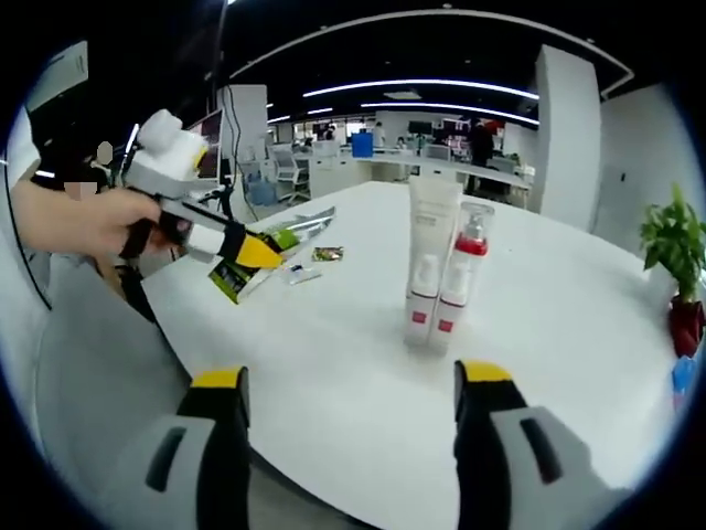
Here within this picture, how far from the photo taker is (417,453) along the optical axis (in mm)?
149

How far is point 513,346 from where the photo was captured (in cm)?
24.3

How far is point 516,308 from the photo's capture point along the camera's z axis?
30.5 cm

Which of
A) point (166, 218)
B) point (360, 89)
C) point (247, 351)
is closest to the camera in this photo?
point (166, 218)

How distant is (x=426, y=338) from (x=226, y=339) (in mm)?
259

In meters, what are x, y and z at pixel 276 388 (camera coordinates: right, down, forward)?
(-0.081, 0.135, 0.216)

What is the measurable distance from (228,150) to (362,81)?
9.927 feet

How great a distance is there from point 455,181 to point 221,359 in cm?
242.5

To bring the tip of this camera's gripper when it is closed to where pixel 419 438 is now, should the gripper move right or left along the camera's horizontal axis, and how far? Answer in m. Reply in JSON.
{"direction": "right", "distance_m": 0.052}

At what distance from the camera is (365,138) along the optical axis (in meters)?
2.681

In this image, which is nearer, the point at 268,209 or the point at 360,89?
the point at 268,209

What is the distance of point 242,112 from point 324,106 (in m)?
2.063

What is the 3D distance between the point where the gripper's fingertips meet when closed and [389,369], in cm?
13.1

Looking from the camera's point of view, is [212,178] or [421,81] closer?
[212,178]

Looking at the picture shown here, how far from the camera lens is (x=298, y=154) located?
320.7cm

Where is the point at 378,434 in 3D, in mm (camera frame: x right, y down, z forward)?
(25, 158, 171)

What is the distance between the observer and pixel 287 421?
182 mm

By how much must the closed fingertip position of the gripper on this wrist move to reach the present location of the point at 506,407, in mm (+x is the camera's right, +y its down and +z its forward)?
(46, -2, -69)

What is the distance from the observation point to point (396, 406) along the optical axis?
19.6 cm

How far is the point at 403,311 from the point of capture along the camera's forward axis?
1.056 ft

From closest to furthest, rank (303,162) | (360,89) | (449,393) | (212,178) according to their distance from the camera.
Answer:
(449,393) < (212,178) < (303,162) < (360,89)

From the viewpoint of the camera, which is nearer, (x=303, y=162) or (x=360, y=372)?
(x=360, y=372)

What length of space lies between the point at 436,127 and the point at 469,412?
5.376m

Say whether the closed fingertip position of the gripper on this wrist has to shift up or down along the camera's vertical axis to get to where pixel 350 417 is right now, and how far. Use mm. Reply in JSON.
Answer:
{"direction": "down", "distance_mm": 94}

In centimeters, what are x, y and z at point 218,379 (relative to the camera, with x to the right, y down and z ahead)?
(-5.9, 5.2, 8.2)

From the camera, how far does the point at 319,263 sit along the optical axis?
450 mm

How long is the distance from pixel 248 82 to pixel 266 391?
5.328 m
